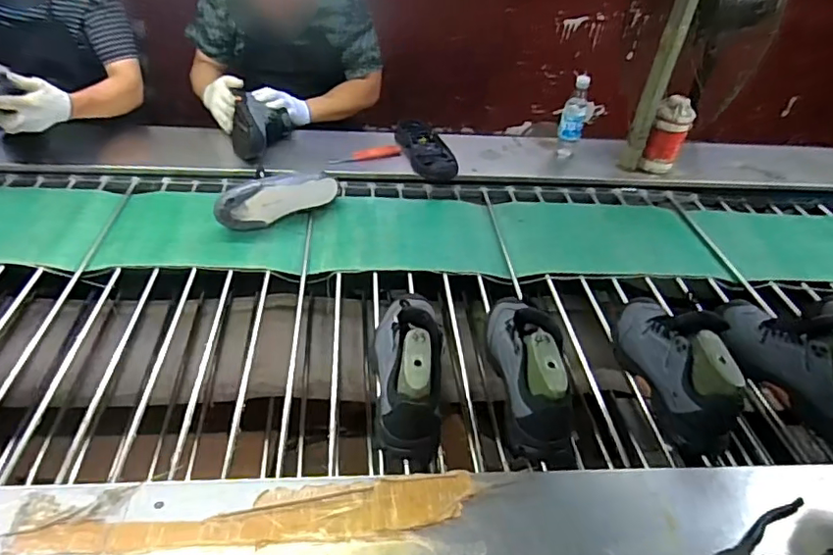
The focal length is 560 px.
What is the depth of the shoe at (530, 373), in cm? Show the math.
Edge pixels: (514, 298), (551, 469)
Actual size across the view: about 26.9 cm
Apparent size = sqrt((551 - 514)^2 + (469 - 298)^2) = 175 px
Depth = focal length * actual size / apparent size = 560 * 26.9 / 175 = 86.1 cm
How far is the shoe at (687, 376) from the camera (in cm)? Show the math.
Edge pixels: (633, 299), (723, 450)
Actual size across the view: about 27.8 cm
Apparent size = sqrt((723 - 633)^2 + (450 - 299)^2) = 176 px
Depth = focal length * actual size / apparent size = 560 * 27.8 / 176 = 88.5 cm
